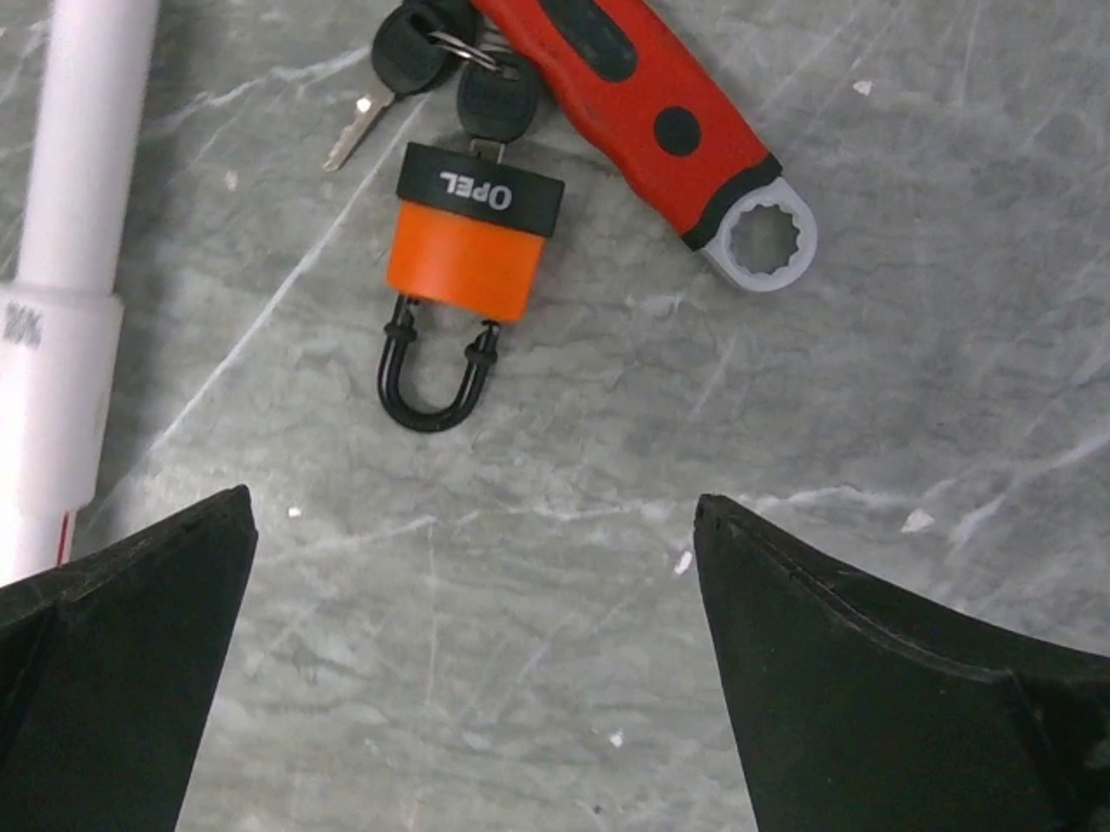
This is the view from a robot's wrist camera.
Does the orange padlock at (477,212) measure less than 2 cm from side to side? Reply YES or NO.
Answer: NO
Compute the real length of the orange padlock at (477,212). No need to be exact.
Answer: 8 cm
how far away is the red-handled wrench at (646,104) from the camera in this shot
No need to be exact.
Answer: 21 cm
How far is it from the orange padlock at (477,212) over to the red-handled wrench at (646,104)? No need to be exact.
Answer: 6 cm
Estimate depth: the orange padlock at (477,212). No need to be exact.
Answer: 21 cm
